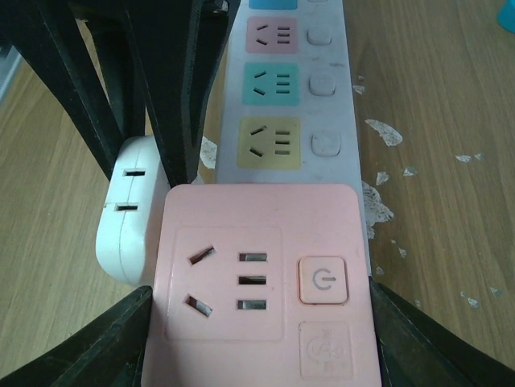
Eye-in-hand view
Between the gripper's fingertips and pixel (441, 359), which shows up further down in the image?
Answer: In the image, pixel (441, 359) appears further down.
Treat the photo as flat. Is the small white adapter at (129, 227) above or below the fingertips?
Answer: In the photo, the small white adapter at (129, 227) is above the fingertips.
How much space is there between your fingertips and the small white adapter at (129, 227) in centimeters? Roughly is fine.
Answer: Close to 5 centimeters.
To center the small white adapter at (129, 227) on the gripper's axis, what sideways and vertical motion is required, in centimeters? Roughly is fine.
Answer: It's 4 centimeters to the left and 2 centimeters up.
